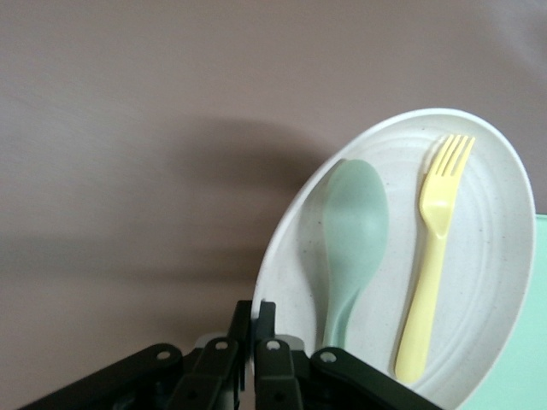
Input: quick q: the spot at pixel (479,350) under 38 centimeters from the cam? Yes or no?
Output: yes
